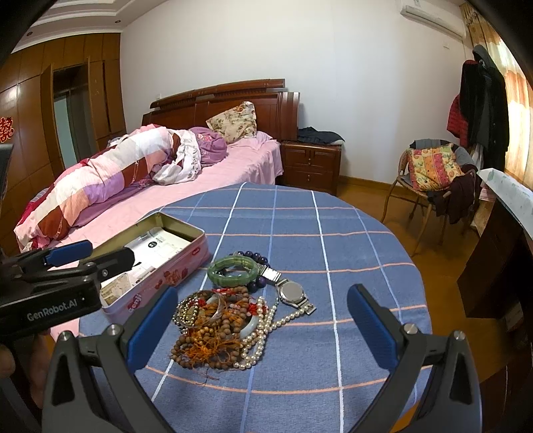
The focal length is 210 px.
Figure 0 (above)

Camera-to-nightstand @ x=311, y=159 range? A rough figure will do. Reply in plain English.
Somewhere near 1640mm.

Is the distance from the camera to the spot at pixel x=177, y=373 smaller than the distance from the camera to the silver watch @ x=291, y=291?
yes

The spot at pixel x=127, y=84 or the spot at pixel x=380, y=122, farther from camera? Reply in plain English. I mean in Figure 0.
It would be the spot at pixel x=127, y=84.

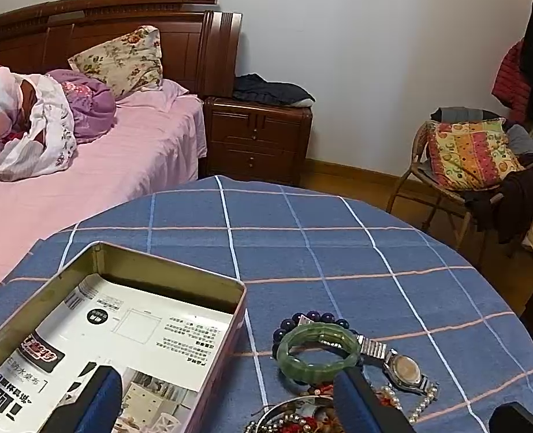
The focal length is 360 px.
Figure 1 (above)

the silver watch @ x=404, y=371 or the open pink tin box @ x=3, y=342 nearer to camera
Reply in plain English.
I'd say the open pink tin box.

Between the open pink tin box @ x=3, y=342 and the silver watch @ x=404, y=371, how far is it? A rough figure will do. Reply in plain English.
318mm or so.

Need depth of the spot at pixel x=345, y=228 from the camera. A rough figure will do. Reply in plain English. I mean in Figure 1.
Its depth is about 465mm.

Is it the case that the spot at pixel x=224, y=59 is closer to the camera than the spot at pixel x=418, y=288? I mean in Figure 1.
no

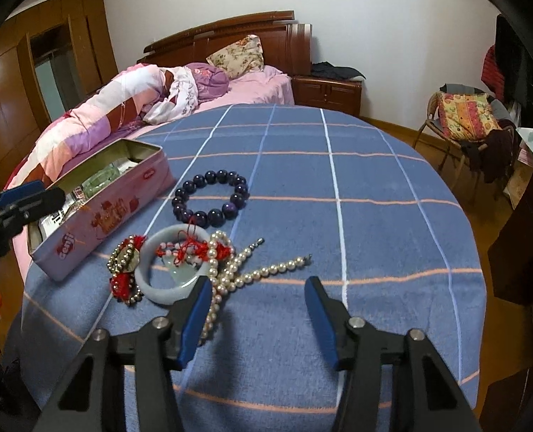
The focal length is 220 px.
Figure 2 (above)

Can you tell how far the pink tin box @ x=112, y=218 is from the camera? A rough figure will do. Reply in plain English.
Depth: 189mm.

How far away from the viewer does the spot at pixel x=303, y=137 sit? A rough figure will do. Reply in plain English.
It's about 298mm away.

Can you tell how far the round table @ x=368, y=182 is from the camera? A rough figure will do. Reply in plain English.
It's roughly 218mm from the lens.

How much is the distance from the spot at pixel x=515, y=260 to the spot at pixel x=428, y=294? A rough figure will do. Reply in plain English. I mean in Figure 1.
Close to 1984mm.

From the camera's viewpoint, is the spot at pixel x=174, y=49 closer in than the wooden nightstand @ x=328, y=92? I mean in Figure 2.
no

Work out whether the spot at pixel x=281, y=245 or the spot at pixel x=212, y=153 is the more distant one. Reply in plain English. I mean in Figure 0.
The farther one is the spot at pixel x=212, y=153.

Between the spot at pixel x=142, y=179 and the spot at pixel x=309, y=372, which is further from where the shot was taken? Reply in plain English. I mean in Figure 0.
The more distant is the spot at pixel x=142, y=179.

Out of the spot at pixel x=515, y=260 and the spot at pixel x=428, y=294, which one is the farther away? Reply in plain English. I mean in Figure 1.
The farther one is the spot at pixel x=515, y=260.

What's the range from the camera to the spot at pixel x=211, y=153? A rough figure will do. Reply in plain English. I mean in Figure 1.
1784mm or so.

